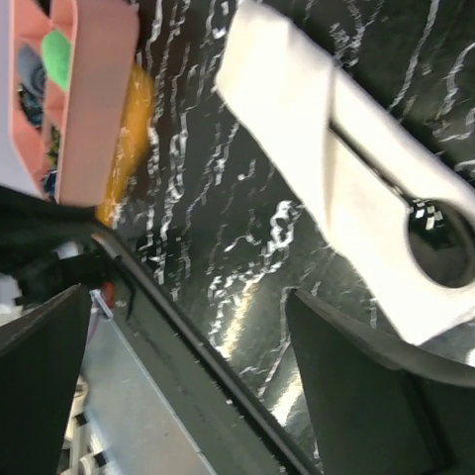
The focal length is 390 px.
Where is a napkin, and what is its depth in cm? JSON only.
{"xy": [282, 86], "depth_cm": 27.3}
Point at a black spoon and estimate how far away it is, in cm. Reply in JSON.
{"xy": [445, 247], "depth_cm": 21.1}
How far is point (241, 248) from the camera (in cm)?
38.0
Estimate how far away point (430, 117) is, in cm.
22.7
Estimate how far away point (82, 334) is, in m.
0.13
